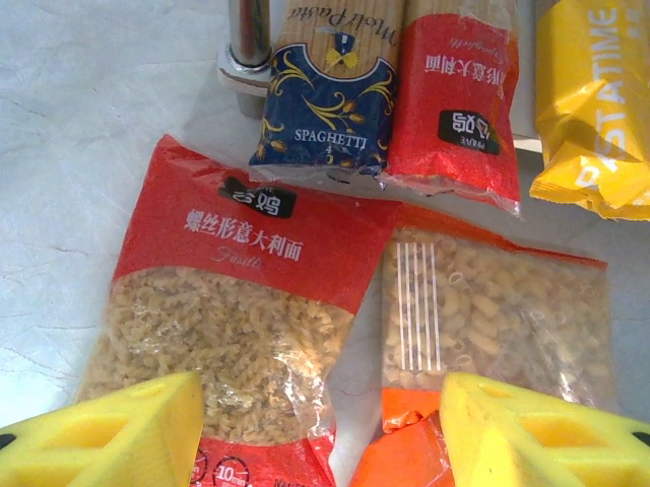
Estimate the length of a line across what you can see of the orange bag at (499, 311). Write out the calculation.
Physical size ≈ 16.3 cm
Edges: (382, 319), (607, 305)
Size in pixels = √((607 − 382)² + (319 − 305)²) = 225 px
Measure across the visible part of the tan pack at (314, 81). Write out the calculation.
Physical size ≈ 7.5 cm
Edges: (270, 77), (396, 89)
Size in pixels = √((396 − 270)² + (89 − 77)²) = 127 px
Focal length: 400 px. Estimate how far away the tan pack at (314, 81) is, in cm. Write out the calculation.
Depth = focal length × physical size ÷ size in pixels = 400 × 7.5 ÷ 127 = 23.6 cm
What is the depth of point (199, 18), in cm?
32.2
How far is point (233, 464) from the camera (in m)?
0.235
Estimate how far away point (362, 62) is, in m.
0.228
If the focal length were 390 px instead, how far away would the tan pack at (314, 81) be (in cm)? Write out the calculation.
Depth = focal length × physical size ÷ size in pixels = 390 × 7.5 ÷ 127 = 23.0 cm
